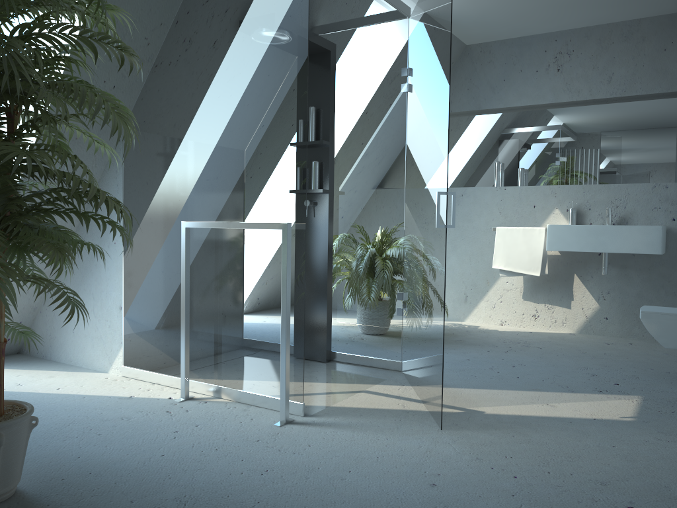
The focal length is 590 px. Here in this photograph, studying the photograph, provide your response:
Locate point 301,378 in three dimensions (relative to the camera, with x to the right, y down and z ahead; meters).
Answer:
(-0.17, 0.55, 2.61)

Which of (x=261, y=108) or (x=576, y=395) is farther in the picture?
(x=576, y=395)

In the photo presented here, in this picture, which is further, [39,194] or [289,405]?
[289,405]

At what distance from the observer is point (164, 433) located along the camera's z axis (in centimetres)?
237

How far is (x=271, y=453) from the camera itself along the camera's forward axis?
2.18 meters

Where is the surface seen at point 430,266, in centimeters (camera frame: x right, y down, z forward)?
(42, 6, 272)

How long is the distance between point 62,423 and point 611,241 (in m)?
3.77

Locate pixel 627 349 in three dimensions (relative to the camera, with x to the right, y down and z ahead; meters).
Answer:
(2.08, 0.69, 4.22)

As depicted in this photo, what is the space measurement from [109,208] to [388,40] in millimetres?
2352

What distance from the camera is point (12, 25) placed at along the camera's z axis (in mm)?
2070

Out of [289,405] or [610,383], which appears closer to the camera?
[289,405]

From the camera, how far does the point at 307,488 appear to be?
1.90 m

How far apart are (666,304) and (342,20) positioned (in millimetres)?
3221

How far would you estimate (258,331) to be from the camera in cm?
273

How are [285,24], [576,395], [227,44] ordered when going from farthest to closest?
1. [576,395]
2. [227,44]
3. [285,24]

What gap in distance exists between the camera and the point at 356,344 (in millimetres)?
3624

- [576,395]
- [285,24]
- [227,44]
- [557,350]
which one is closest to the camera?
[285,24]

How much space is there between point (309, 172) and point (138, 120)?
1.07 metres

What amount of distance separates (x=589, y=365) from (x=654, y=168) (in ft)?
6.21

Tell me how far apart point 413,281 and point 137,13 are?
1.91m

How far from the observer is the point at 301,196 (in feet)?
8.47

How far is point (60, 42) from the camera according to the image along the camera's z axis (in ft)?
6.09

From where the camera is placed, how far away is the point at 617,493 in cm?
189
